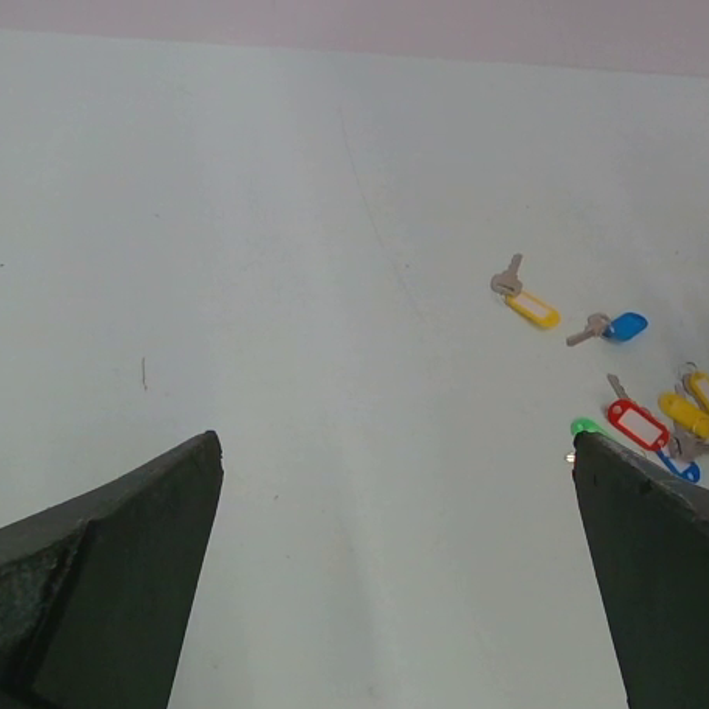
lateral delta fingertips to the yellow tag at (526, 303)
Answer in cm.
10.4 cm right, roughly.

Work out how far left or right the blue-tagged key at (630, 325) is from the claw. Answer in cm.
Best guess: 19.2 cm right.

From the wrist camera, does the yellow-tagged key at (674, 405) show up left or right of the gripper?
Going by the photo, right.

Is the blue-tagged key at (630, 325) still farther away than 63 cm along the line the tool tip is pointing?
no

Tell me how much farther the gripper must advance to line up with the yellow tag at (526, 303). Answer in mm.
Looks like 278 mm.

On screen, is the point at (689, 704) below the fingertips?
Yes.

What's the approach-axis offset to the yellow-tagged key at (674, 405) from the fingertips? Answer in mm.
The yellow-tagged key at (674, 405): 202 mm.

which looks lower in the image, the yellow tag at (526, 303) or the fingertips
The fingertips are lower in the image.

